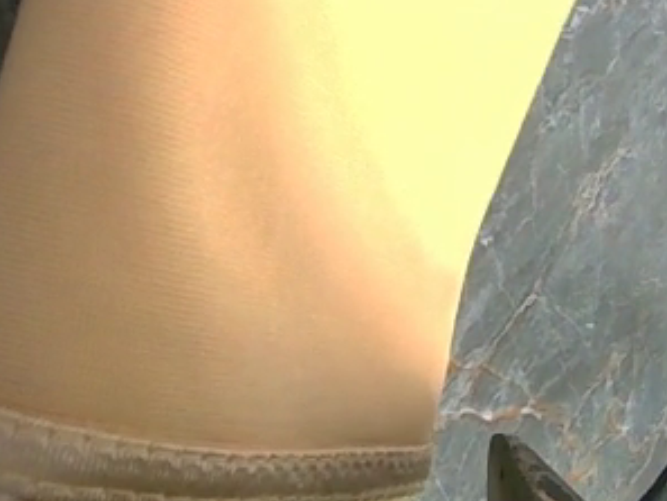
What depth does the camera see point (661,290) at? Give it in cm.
Approx. 27.4 centimetres.

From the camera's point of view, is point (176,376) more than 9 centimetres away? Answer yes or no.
Yes.

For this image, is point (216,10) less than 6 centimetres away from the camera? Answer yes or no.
No.

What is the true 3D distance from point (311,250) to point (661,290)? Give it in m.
Approx. 0.182 metres.

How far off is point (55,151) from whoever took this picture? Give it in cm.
Approx. 10.4 centimetres.

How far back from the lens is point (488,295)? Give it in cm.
Approx. 19.8 centimetres.

